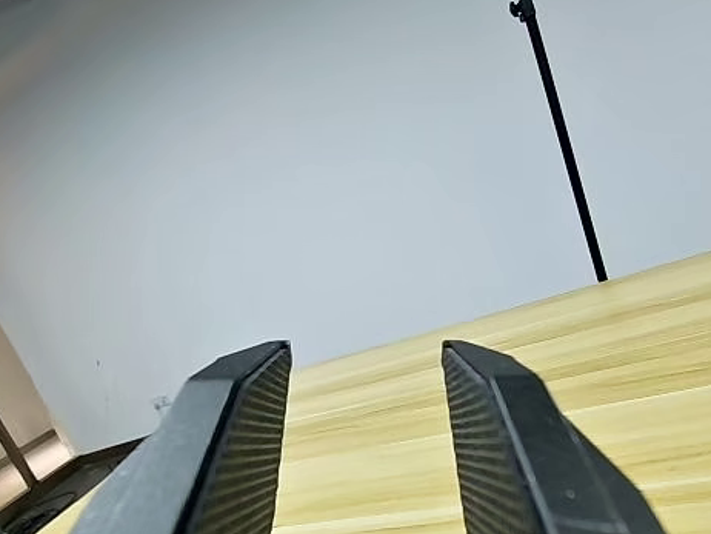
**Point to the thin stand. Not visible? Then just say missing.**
(556, 111)

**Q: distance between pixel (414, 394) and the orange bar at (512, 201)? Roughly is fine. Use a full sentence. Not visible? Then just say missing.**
missing

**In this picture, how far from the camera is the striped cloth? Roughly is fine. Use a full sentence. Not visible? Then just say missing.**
missing

